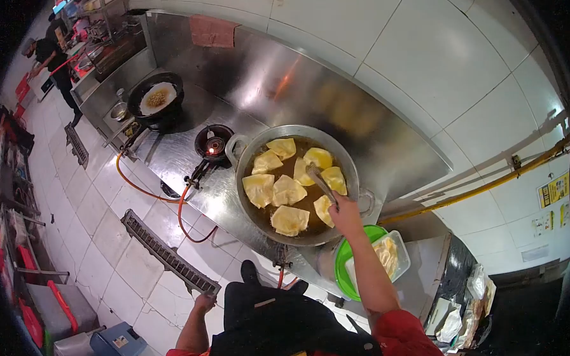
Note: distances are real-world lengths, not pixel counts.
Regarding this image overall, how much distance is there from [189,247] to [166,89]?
1166 millimetres

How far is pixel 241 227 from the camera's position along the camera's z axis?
84.5 centimetres

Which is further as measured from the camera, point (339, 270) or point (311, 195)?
point (311, 195)

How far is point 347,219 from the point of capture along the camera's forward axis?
0.506 metres

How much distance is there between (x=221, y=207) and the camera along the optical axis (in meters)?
0.851

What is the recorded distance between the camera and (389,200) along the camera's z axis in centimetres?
103.4

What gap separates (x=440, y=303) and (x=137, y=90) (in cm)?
206.5

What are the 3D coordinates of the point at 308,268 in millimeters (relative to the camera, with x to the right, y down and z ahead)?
(107, 422, 840)

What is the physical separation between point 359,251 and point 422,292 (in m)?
0.658

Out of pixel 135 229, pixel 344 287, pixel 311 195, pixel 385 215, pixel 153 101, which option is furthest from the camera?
pixel 135 229

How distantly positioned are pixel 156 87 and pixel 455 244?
189.3cm

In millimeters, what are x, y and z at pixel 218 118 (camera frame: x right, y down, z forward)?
(-389, -347, 1062)

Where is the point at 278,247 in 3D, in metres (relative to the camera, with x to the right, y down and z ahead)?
(-0.027, 0.304, 0.818)

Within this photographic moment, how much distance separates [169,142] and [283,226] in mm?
764

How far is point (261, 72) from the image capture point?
3.738ft

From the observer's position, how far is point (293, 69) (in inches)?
42.97

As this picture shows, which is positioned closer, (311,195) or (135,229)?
(311,195)

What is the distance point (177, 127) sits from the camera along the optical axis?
936mm

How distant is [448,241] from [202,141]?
1.358 meters

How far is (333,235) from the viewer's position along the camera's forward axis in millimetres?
656

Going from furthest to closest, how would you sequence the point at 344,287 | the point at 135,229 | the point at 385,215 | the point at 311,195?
the point at 135,229 > the point at 385,215 > the point at 311,195 > the point at 344,287

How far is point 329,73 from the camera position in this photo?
98.4 cm

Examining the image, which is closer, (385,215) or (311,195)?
(311,195)
